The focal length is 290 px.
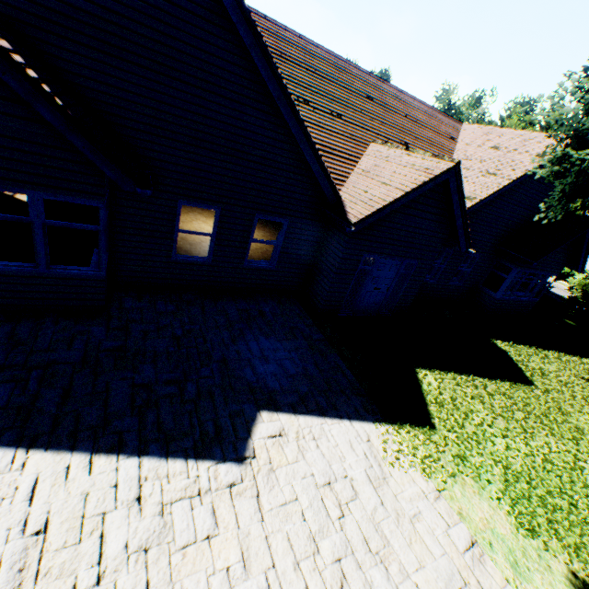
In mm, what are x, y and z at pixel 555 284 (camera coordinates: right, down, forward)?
(25042, -927, 28266)

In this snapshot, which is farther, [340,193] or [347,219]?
[340,193]

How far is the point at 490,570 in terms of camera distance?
14.5 feet

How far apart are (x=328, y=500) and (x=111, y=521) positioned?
297 centimetres

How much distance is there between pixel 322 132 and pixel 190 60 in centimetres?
462

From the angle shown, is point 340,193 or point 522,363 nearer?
point 340,193

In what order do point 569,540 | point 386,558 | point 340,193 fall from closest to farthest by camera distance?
point 386,558 → point 569,540 → point 340,193

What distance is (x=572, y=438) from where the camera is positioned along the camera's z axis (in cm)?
781

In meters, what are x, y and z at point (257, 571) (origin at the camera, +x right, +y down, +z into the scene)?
(-0.46, 3.40, 3.61)

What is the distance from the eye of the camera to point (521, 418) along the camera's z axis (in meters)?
7.95

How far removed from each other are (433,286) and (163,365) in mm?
11812

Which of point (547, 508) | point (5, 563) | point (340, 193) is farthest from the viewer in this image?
point (340, 193)

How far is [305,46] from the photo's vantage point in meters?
10.5

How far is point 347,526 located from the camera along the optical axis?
4.34m

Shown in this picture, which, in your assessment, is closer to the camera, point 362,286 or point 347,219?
point 347,219

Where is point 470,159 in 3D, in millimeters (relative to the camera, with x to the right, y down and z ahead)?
(7714, -5901, 12891)

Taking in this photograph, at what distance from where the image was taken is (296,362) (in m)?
7.23

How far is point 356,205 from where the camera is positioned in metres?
7.97

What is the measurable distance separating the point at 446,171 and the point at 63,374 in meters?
9.66

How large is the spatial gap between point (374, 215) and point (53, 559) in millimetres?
8076

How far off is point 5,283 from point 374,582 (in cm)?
789

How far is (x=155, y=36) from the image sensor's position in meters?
5.50

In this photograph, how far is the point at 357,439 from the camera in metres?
5.76
